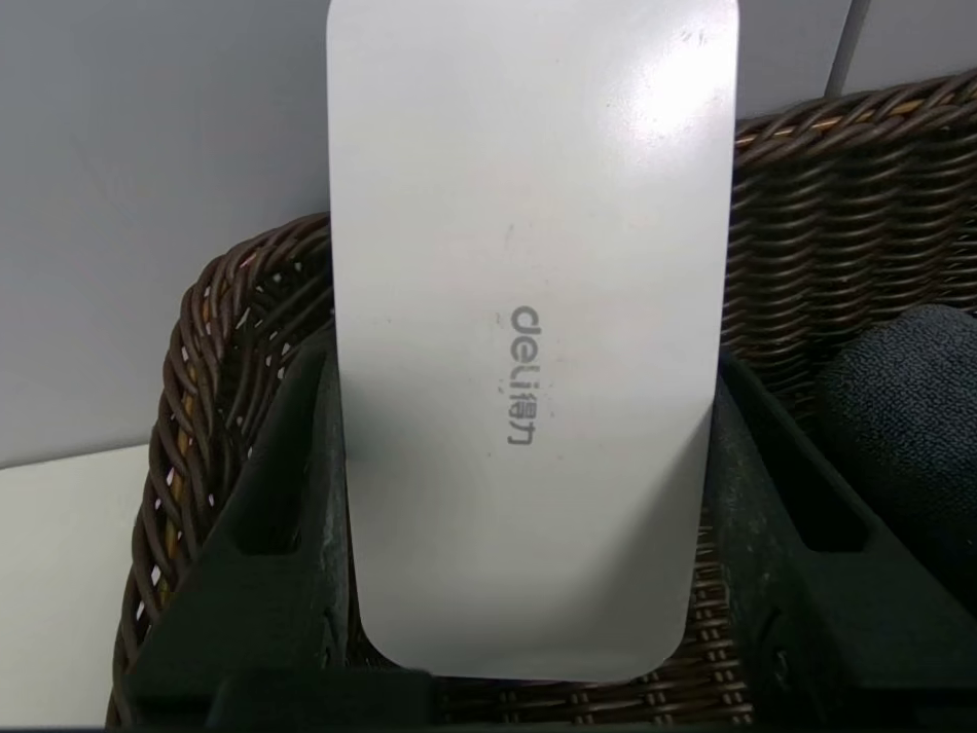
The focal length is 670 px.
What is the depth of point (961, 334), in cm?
18.2
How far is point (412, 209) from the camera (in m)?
0.097
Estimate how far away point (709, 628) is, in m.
0.199
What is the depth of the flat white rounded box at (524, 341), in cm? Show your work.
Real span ≈ 5.7 cm
Edges: (337, 341), (718, 341)
Span in pixels = 718 - 337 = 381 px
Distance from the camera = focal length * real span / span in pixels = 670 * 5.7 / 381 = 10.0 cm
